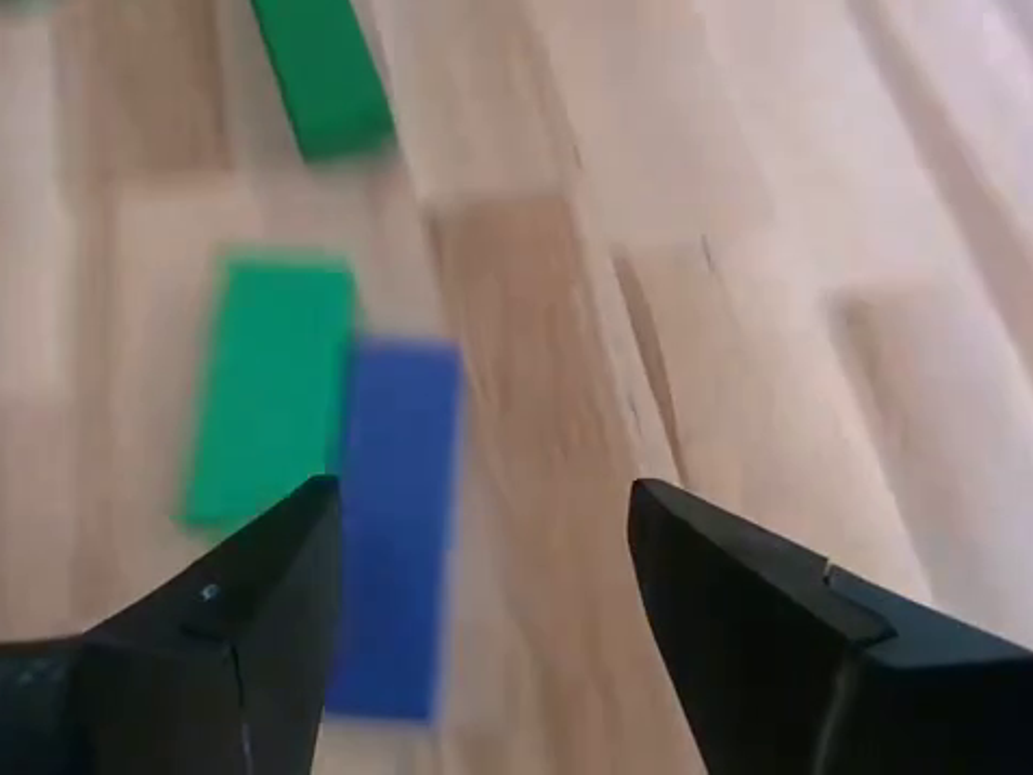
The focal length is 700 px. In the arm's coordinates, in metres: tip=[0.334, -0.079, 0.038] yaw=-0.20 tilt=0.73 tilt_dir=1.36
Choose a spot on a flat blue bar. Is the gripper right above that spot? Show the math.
Flat blue bar: pixel (395, 516)
Going straight down, the gripper lands at: (490, 548)
Offset right in the image ~ -0.019 m
Offset up in the image ~ 0.004 m
Image right, in the arm's axes = (cos(yaw), sin(yaw)) = (cos(-0.20), sin(-0.20)) = (0.980, -0.199)
Image up, in the arm's axes = (-sin(yaw), cos(yaw)) = (0.199, 0.980)
Move = offset right * image right + offset up * image up = -0.019 * (0.980, -0.199) + 0.004 * (0.199, 0.980) = (-0.018, 0.008) m
New position = tip + move = (0.334, -0.079) + (-0.018, 0.008) = (0.316, -0.071) m
Distance to move = sqrt((-0.018)**2 + 0.008**2) = 0.01970 m
Lined up (within 0.02 m)? 0.01970 < 0.02, so yes
